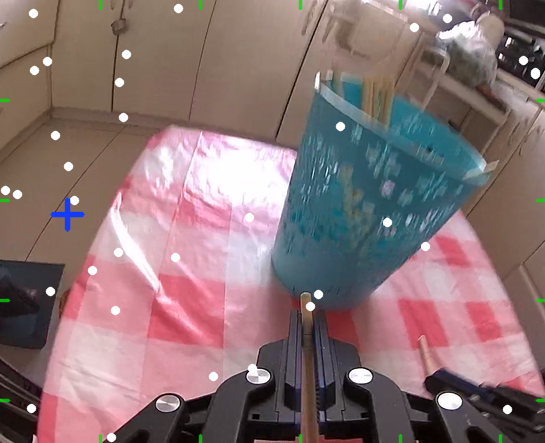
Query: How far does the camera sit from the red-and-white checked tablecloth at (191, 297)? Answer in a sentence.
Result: Its depth is about 211mm.
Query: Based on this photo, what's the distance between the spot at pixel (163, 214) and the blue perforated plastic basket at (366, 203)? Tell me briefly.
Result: Best guess: 189mm.
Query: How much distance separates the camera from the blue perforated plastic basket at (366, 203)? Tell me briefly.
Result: Somewhere near 153mm.
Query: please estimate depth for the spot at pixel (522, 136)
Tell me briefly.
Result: About 711mm from the camera.
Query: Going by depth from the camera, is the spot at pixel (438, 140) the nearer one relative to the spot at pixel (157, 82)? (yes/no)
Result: Yes
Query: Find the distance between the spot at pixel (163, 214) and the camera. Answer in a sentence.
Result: It's roughly 262mm from the lens.
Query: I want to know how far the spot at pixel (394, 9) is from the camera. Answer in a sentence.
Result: The spot at pixel (394, 9) sits about 777mm away.
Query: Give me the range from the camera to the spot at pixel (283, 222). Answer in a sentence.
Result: It's about 227mm away.
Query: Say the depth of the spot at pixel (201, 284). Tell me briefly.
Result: 223mm from the camera.
